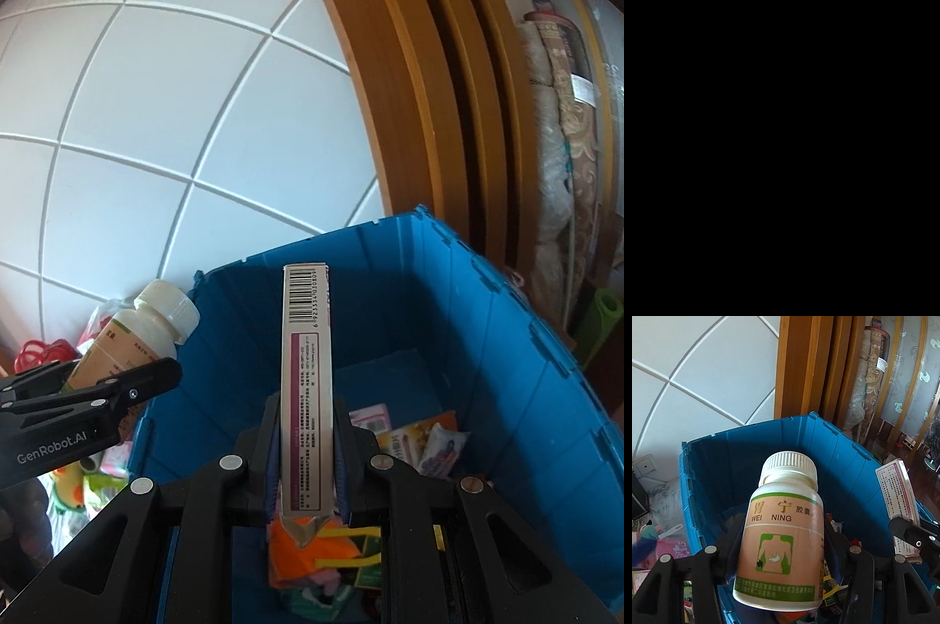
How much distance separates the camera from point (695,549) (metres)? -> 0.176 m
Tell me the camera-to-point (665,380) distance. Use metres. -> 0.377 m
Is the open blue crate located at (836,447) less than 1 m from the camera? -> yep
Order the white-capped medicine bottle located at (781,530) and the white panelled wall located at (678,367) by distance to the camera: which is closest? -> the white-capped medicine bottle
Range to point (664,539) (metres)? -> 0.342 m
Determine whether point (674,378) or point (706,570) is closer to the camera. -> point (706,570)
